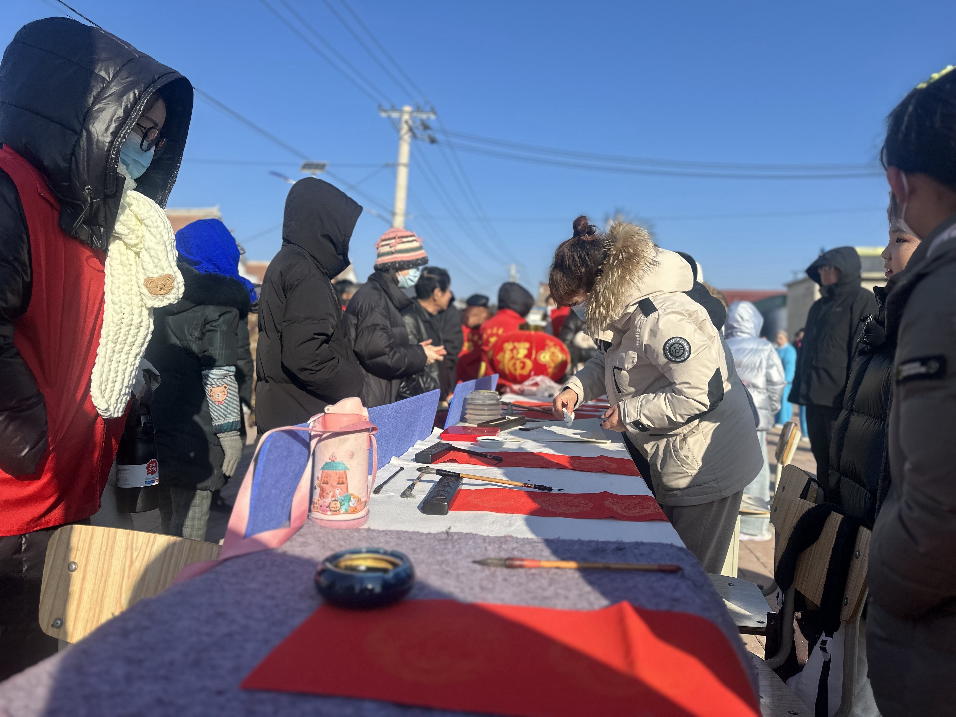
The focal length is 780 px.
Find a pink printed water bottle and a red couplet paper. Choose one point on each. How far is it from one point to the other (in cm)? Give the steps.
Pink printed water bottle: at (341, 466), depth: about 112.8 cm
Red couplet paper: at (559, 503), depth: about 132.9 cm
Gap across the image: about 34.9 cm
Depth gap = 132.9 - 112.8 = 20.1 cm
Total distance = sqrt(gap across the image^2 + depth gap^2) = sqrt(34.9^2 + 20.1^2) = 40.3 cm
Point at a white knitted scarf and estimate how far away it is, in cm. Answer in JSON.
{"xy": [132, 294], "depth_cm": 137.2}
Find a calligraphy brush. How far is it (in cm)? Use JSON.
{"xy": [575, 565], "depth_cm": 100.5}
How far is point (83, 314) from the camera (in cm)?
128.7
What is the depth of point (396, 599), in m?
0.888
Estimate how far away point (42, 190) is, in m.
1.203
